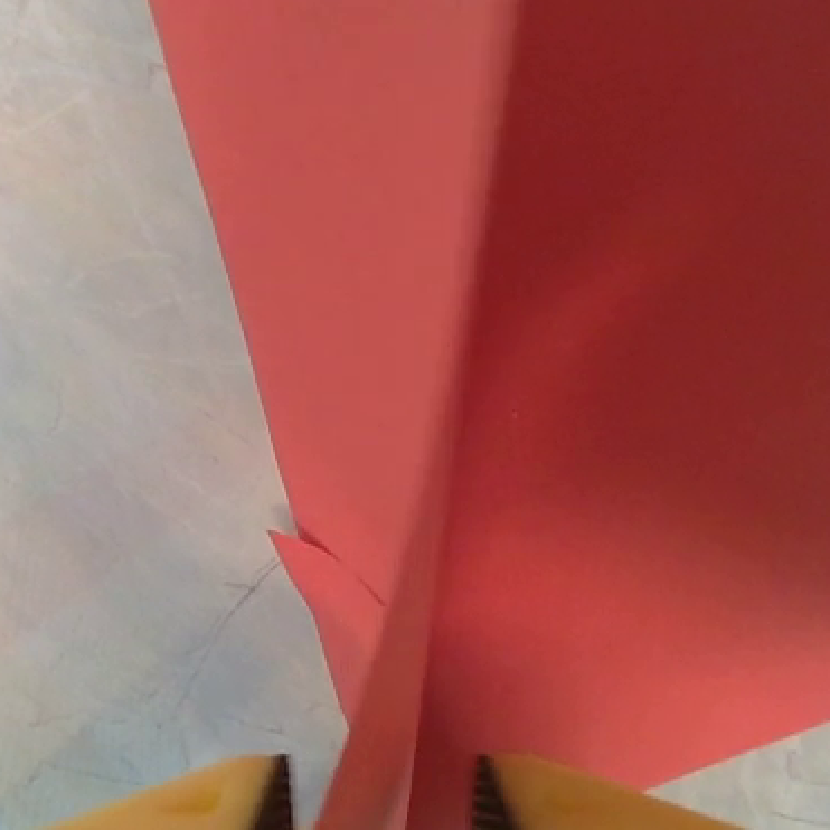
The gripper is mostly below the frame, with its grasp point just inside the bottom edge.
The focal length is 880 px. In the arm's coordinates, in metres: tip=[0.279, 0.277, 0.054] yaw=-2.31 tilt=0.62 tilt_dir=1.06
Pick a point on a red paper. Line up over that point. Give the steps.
Red paper: at (618, 229)
Spot straight below the gripper: (539, 595)
Offset right in the image: about 0.003 m
Offset up in the image: about 0.050 m
Image right, in the arm's axes = (cos(yaw), sin(yaw)) = (cos(-2.31), sin(-2.31)) = (-0.674, -0.739)
Image up, in the arm's axes = (-sin(yaw), cos(yaw)) = (0.739, -0.674)
Move = offset right * image right + offset up * image up = 0.003 * (-0.674, -0.739) + 0.050 * (0.739, -0.674) = (0.035, -0.036) m
New position = tip + move = (0.279, 0.277) + (0.035, -0.036) = (0.314, 0.241) m
Length of the move = sqrt(0.035^2 + (-0.036)^2) = 0.050 m
Lined up before moving (within 0.02 m)? 0.050 >= 0.02, so no
